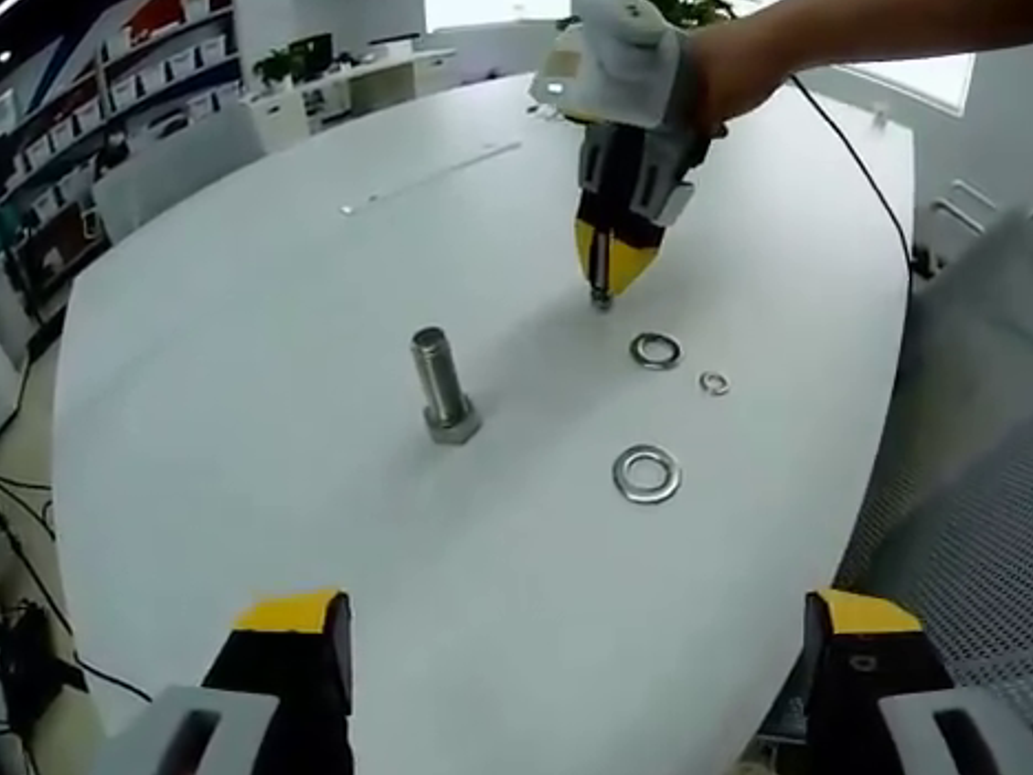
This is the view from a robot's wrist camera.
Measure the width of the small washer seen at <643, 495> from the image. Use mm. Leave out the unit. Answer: 36
